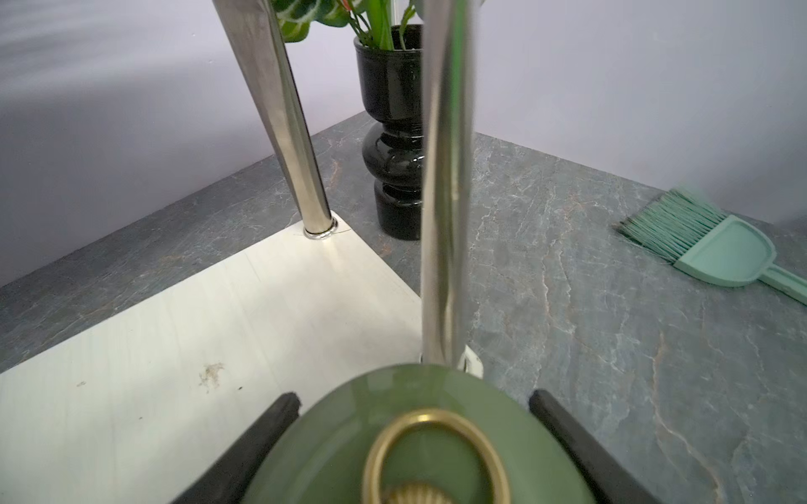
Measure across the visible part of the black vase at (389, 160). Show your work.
True size ≈ 17.3 cm
Edge pixels: (388, 51), (391, 235)
Size in pixels = sqrt((391 - 388)^2 + (235 - 51)^2) = 184 px
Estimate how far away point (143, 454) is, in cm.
14.5
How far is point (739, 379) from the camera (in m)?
0.218
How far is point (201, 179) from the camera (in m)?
0.447
